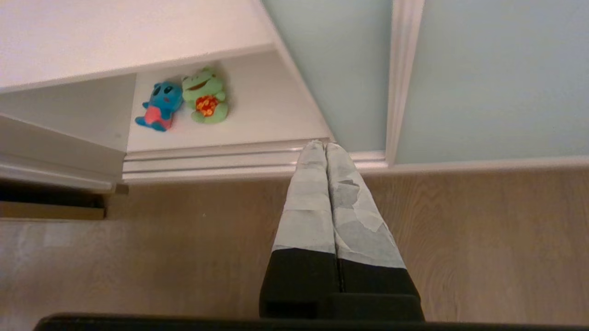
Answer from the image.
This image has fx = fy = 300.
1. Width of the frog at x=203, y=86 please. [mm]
124 millimetres
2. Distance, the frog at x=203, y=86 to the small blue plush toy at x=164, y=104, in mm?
145 millimetres
